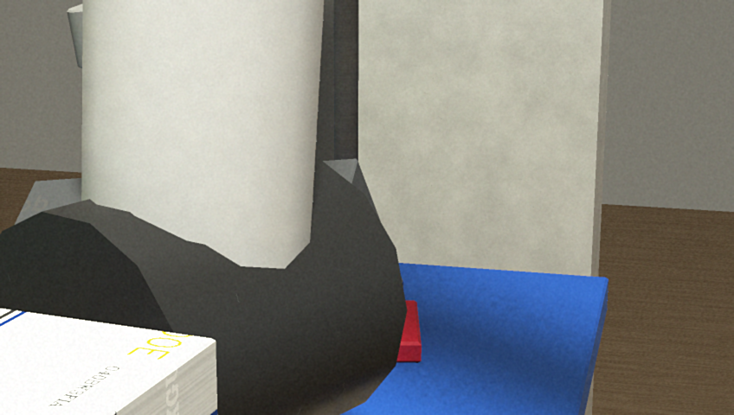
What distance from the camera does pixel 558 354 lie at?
985 millimetres

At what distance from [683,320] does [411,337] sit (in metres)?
2.99

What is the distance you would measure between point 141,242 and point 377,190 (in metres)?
1.52

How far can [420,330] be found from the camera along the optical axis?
1.03 meters

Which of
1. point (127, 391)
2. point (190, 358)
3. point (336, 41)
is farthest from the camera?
point (336, 41)

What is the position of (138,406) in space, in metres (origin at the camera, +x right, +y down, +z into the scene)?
(-0.057, 0.050, 0.368)

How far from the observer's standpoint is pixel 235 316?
47.0 cm

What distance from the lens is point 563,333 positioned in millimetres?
1024

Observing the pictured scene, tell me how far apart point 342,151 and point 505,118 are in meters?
0.98

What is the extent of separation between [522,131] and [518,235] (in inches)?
5.53

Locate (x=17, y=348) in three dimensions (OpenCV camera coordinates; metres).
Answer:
(-0.094, 0.038, 0.397)

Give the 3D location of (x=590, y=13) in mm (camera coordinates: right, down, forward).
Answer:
(282, -245, 1859)

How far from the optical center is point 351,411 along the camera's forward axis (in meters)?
0.89

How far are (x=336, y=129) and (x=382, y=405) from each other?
18.7cm

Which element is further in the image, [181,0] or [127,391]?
[181,0]

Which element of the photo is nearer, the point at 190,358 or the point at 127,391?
the point at 127,391

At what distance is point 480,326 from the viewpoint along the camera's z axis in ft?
3.40

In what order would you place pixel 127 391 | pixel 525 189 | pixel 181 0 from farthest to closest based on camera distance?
1. pixel 525 189
2. pixel 181 0
3. pixel 127 391

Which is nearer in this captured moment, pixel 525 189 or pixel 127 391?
pixel 127 391

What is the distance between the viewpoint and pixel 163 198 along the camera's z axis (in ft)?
1.55

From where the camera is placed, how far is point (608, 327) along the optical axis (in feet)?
12.43

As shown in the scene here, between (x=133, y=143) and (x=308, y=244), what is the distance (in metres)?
0.07

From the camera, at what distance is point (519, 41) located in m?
1.89
